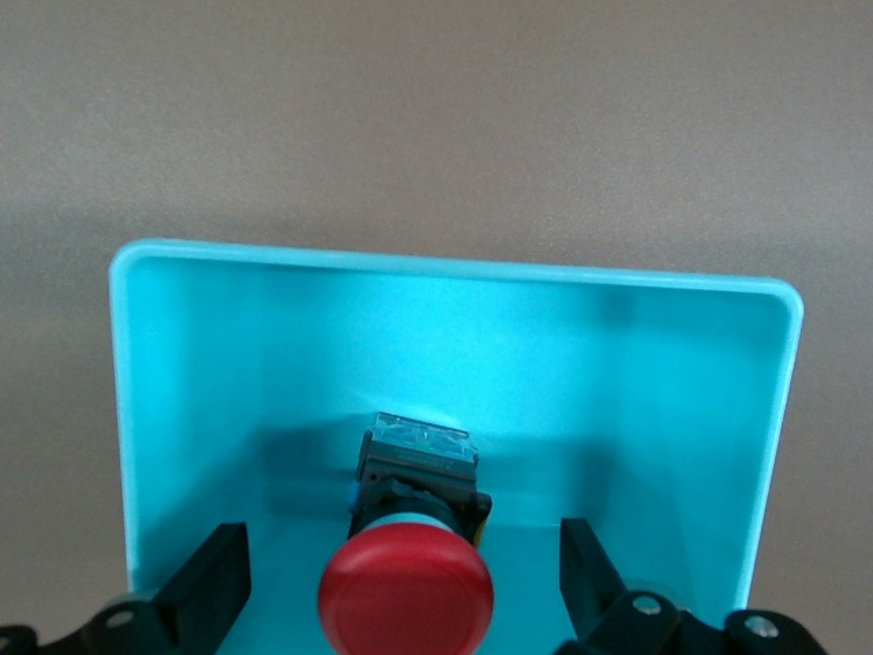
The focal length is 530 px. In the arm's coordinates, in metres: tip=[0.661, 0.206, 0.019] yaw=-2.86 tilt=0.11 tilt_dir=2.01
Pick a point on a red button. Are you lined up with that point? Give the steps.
Red button: pixel (407, 587)
Spot straight below the gripper: (407, 533)
Error right in the picture ≈ 0.003 m
Error up in the picture ≈ 0.016 m, after correcting for the viewing angle (in raw pixels, the point is below the landing spot)
Picture right, in the arm's axes = (cos(yaw), sin(yaw)) = (cos(-2.86), sin(-2.86)) = (-0.961, -0.278)
Picture up, in the arm's axes = (-sin(yaw), cos(yaw)) = (0.278, -0.961)
Move = error right × picture right + error up × picture up = 0.003 × (-0.961, -0.278) + 0.016 × (0.278, -0.961) = (0.002, -0.016) m
Target = tip + move = (0.661, 0.206) + (0.002, -0.016) = (0.663, 0.190) m
Length of the move = √(0.002² + (-0.016)²) = 0.016 m
Lined up (within 0.02 m)? 0.016 < 0.02, so yes
